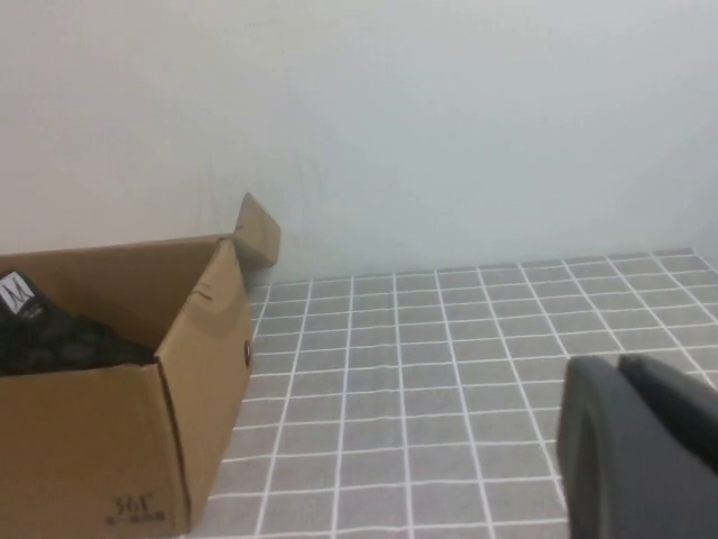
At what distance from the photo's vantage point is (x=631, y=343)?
0.598 m

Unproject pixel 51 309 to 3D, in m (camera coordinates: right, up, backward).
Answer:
(-0.243, -0.026, -0.554)

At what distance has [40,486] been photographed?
1.344ft

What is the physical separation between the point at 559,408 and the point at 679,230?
36.3 cm

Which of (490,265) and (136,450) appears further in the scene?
(490,265)

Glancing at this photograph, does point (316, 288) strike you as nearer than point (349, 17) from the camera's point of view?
No

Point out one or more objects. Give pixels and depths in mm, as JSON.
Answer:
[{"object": "black shoe", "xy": [56, 337], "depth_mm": 542}, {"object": "pale wall", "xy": [449, 135], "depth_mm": 726}, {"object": "box", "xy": [102, 449], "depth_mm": 397}]

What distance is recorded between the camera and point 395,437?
0.500 metres

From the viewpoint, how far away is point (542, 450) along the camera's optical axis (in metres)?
0.472

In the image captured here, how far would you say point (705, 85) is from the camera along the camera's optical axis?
2.301ft

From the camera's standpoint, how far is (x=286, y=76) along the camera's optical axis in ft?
2.303

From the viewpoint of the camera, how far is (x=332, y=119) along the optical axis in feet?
2.362

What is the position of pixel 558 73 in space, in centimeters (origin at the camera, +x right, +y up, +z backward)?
(21.4, 20.8, -69.6)

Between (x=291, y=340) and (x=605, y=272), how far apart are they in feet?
1.157

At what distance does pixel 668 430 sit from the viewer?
8.7cm

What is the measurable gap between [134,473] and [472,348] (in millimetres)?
322

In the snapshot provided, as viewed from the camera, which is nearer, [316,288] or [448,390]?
[448,390]

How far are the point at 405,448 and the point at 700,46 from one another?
0.513 meters
